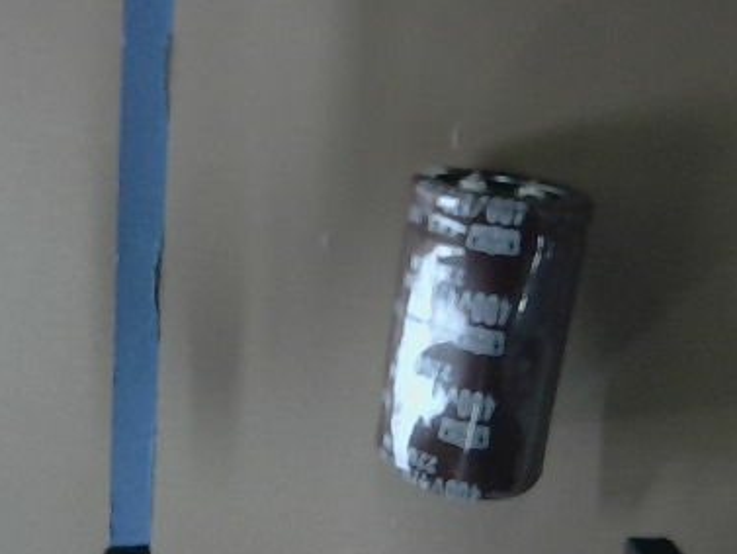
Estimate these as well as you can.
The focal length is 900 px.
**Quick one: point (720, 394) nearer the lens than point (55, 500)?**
Yes

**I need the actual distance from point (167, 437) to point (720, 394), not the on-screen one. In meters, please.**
0.110

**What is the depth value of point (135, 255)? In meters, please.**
0.180

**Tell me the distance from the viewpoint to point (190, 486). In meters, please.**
0.193

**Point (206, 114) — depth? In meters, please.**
0.171

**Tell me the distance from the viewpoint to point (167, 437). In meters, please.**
0.191

